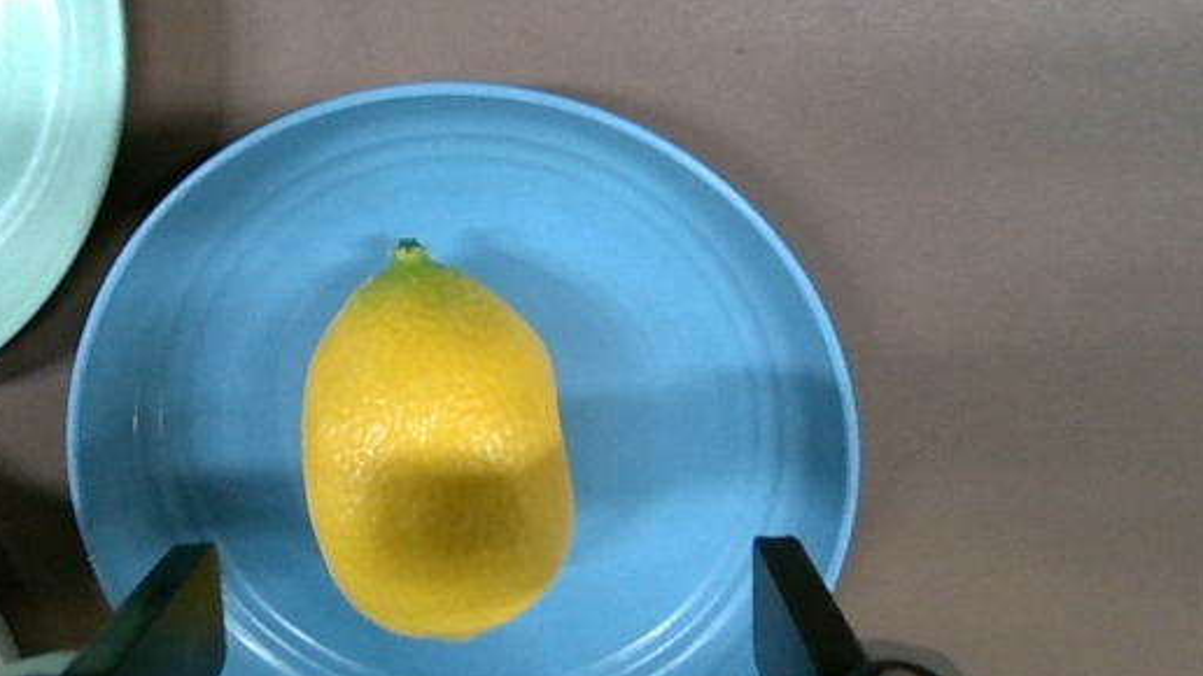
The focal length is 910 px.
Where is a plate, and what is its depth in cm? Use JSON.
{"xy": [707, 404], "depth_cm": 23.6}
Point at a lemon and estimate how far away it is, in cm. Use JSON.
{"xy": [437, 465], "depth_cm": 18.3}
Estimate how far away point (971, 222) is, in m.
0.24
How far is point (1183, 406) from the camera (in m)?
0.24
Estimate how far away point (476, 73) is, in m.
0.23
